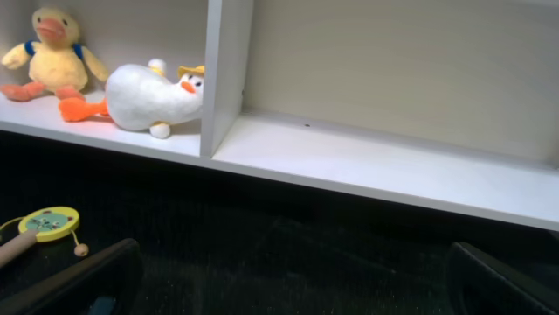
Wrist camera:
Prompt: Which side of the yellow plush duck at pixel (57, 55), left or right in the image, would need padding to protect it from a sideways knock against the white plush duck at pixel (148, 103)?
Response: right

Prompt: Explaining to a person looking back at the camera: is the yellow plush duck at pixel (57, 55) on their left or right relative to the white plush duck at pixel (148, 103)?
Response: right

